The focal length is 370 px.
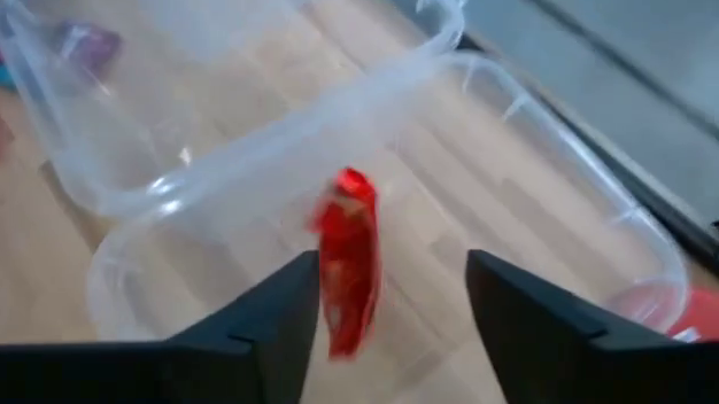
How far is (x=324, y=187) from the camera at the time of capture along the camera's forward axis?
0.354m

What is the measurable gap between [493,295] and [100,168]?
382 mm

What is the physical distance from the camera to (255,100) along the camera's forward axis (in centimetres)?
38.6

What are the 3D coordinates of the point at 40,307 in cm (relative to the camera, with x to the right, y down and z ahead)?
(-25.9, 8.5, 30.3)

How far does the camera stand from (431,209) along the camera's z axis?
0.353 m

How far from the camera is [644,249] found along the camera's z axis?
34.9 cm

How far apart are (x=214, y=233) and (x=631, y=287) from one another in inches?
14.98

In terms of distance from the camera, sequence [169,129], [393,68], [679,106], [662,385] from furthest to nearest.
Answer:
[679,106] > [169,129] > [393,68] > [662,385]

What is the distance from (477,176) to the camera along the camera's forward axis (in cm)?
36.8

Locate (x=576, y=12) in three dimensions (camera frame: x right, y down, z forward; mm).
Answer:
(1033, -907, 1750)

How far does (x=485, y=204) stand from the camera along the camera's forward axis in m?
0.358

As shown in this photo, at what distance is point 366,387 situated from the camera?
11.63 inches

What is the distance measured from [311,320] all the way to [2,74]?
477mm

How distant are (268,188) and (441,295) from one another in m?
0.185

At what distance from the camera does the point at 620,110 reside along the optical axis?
155.3 cm

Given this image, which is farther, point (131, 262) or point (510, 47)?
point (510, 47)
